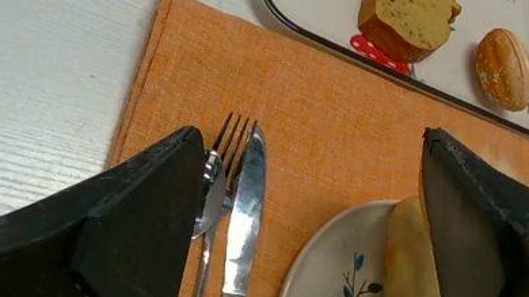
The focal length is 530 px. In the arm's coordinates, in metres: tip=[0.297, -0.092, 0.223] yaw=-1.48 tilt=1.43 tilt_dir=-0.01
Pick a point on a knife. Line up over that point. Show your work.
Knife: pixel (246, 220)
Spot straight below the gripper: (114, 256)
Gap right in the image: about 0.075 m
Gap up in the image: about 0.030 m
Image right, in the arm's axes = (cos(yaw), sin(yaw)) = (cos(-1.48), sin(-1.48)) = (0.091, -0.996)
Image up, in the arm's axes = (-sin(yaw), cos(yaw)) = (0.996, 0.091)
Move = gap right * image right + gap up * image up = 0.075 * (0.091, -0.996) + 0.030 * (0.996, 0.091) = (0.037, -0.072) m
Goal = tip + move = (0.297, -0.092) + (0.037, -0.072) = (0.334, -0.164) m
Distance to move = sqrt(0.037^2 + (-0.072)^2) = 0.081 m
Lined up to begin with (within 0.02 m)? 0.081 >= 0.02, so no
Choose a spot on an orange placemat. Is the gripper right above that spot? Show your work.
Orange placemat: pixel (342, 128)
Spot straight below the gripper: (114, 256)
Gap right in the image: about 0.146 m
Gap up in the image: about 0.111 m
Image right, in the arm's axes = (cos(yaw), sin(yaw)) = (cos(-1.48), sin(-1.48)) = (0.091, -0.996)
Image up, in the arm's axes = (-sin(yaw), cos(yaw)) = (0.996, 0.091)
Move = gap right * image right + gap up * image up = 0.146 * (0.091, -0.996) + 0.111 * (0.996, 0.091) = (0.124, -0.135) m
Goal = tip + move = (0.297, -0.092) + (0.124, -0.135) = (0.421, -0.227) m
Distance to move = sqrt(0.124^2 + (-0.135)^2) = 0.183 m
Lined up (within 0.02 m)? 0.183 >= 0.02, so no
